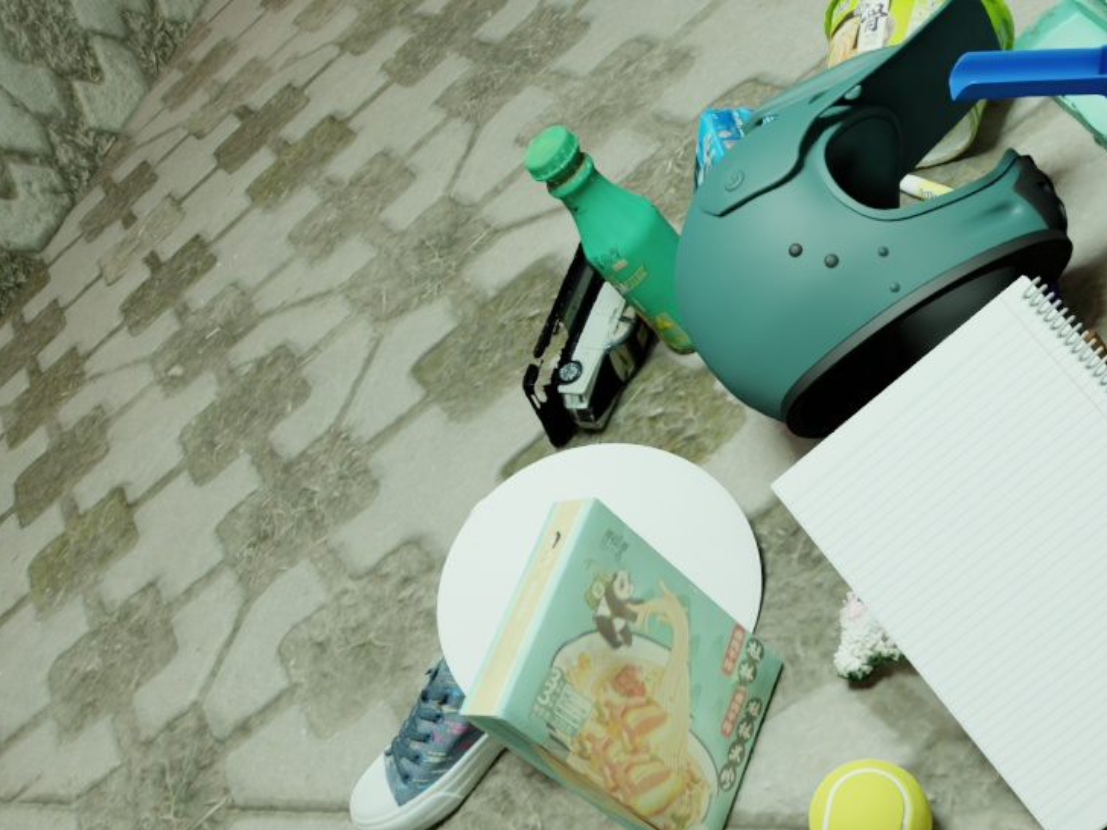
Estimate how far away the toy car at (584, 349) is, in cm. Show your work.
Edges: (618, 291), (549, 440)
True span ≈ 14.0 cm
Span in pixels = √((618 − 549)² + (440 − 291)²) = 164 px
Focal length ≈ 1400 px
Distance from the camera = focal length × true span ÷ span in pixels = 1400 × 14.0 ÷ 164 = 119.5 cm
